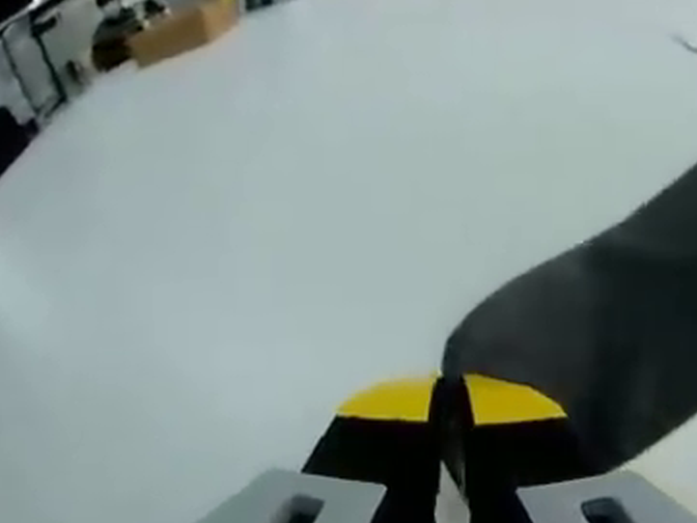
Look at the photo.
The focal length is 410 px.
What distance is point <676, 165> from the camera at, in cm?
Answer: 19.3 centimeters
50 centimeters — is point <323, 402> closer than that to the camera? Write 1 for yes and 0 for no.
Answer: 1
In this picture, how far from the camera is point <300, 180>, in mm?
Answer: 312 millimeters
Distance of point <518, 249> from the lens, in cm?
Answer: 20.3 centimeters
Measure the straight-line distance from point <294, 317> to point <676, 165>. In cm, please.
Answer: 25.4 centimeters
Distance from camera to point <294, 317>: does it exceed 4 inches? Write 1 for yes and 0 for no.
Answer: 1
